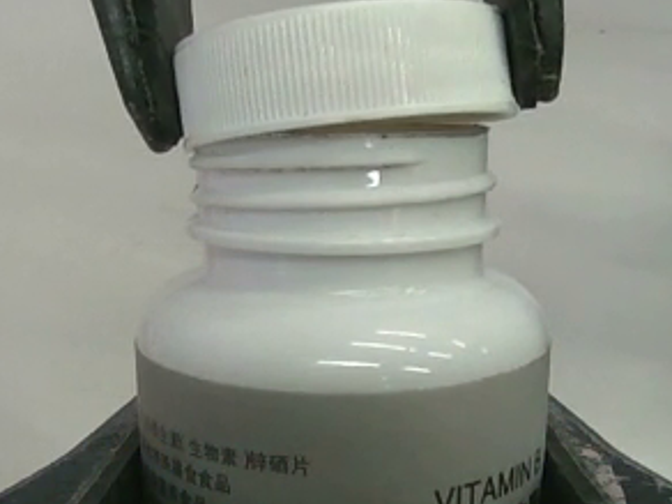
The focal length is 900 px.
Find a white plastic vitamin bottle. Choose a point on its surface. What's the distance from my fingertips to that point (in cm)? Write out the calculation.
Where the fingertips would meet: at (344, 400), depth ≈ 14.9 cm
White plastic vitamin bottle: at (341, 378), depth ≈ 8.6 cm
Forward = object depth − fingertip depth = 8.6 − 14.9 = -6.3 cm
Right of the fingertips ≈ 0.1 cm
Down from the fingertips ≈ -1.0 cm
Distance = √(forward² + right² + down²) = √((-6.3)² + 0.1² + (-1.0)²) = 6.4 cm
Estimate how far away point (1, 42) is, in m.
0.531
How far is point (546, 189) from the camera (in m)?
0.426
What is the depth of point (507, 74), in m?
0.097
